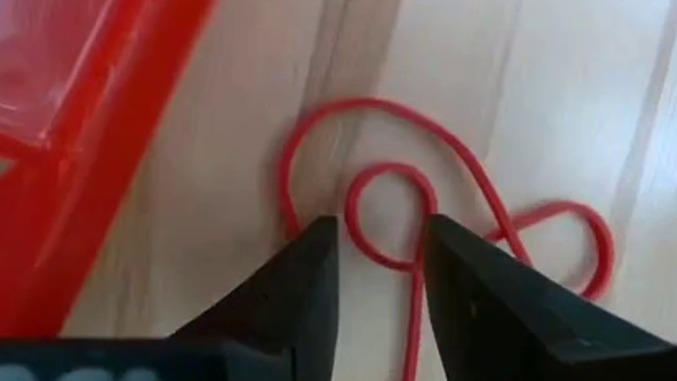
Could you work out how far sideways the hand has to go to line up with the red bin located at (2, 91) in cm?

Left by 7.4 centimetres.

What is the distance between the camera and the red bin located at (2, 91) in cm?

~10.1 centimetres.

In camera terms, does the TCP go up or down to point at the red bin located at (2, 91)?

Up.

